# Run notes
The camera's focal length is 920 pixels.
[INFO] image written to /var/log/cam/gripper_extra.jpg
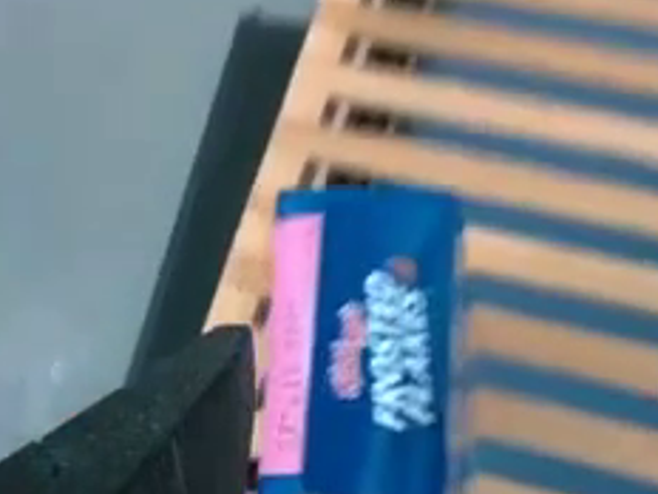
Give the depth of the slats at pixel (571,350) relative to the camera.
That's 30.2 cm.
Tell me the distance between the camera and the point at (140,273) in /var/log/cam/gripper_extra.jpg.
I'd estimate 152.5 cm.
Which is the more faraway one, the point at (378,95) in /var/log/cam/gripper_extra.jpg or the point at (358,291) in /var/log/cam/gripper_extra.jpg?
Probably the point at (378,95) in /var/log/cam/gripper_extra.jpg.
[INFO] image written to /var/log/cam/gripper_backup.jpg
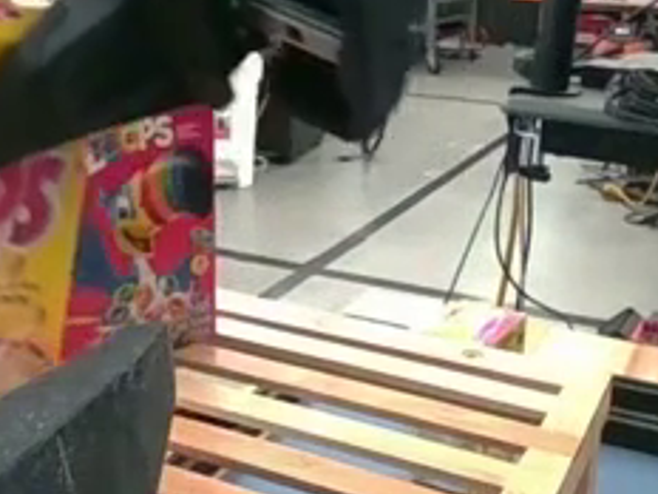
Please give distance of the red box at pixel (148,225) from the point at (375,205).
I'd say 352.0 cm.
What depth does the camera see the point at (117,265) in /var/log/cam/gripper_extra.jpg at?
Roughly 153.7 cm.
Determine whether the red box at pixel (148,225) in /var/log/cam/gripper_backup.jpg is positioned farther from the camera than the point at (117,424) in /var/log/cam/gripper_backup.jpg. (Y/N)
Y
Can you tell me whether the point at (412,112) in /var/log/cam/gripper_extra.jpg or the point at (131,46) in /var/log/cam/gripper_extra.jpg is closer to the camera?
Looks like the point at (412,112) in /var/log/cam/gripper_extra.jpg.
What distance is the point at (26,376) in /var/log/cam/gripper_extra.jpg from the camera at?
Depth: 150.1 cm.
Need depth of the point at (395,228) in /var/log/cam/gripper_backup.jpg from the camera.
359.3 cm from the camera.
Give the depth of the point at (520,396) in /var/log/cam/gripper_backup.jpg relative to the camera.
About 34.9 cm.
